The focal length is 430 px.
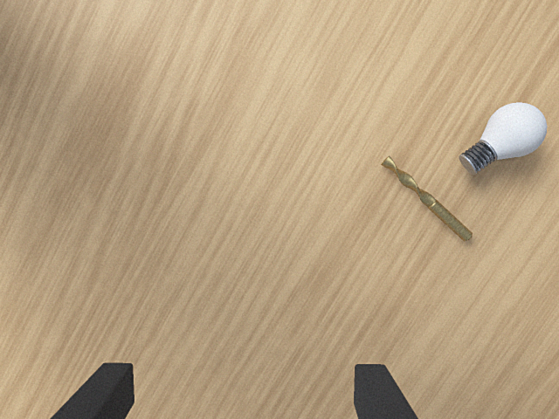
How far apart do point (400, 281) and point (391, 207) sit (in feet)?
0.151

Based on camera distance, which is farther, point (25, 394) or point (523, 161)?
point (25, 394)

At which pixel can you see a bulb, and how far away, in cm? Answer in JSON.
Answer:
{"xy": [507, 136], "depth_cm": 22.5}

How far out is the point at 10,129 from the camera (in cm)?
25.2

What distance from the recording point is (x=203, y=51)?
24.5 centimetres

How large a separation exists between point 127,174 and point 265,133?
0.085 metres

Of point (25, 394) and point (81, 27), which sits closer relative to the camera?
point (81, 27)

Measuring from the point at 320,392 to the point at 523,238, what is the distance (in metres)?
0.156

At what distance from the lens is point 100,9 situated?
0.242m

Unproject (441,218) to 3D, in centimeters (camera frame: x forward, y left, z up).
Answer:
(25.2, -9.4, -0.5)

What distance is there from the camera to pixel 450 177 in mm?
254

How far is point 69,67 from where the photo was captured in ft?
0.809

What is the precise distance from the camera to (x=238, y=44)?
244 millimetres

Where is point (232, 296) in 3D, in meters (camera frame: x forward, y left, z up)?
(0.266, 0.029, -0.053)

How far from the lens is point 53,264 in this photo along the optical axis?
0.264 m

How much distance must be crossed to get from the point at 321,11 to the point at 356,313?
6.99 inches

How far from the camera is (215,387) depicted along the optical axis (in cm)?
27.5
